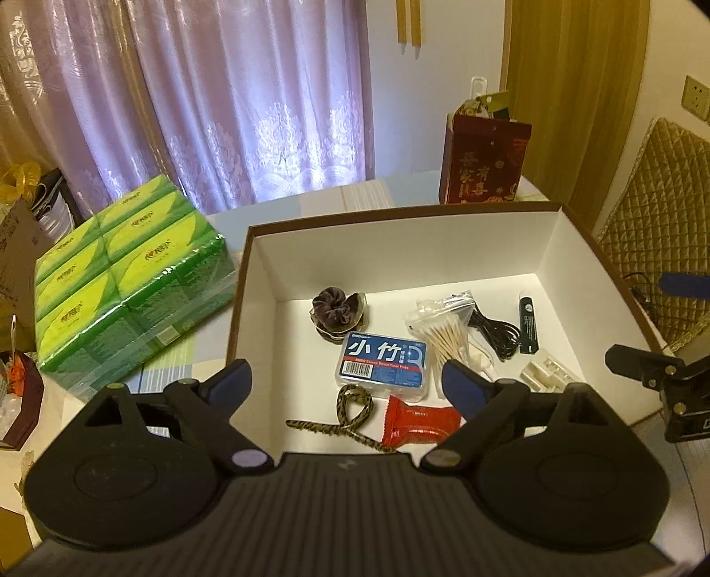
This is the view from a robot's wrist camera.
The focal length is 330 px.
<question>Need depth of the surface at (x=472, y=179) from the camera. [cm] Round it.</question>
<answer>40 cm</answer>
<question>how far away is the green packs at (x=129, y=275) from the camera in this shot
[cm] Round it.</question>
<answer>30 cm</answer>
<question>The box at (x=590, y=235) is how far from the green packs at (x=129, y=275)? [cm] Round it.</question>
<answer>49 cm</answer>
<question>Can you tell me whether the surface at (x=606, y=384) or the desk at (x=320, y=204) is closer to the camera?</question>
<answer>the surface at (x=606, y=384)</answer>
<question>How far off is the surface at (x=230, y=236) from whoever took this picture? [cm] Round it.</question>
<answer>48 cm</answer>
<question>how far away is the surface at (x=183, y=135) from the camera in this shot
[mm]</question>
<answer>1109 mm</answer>
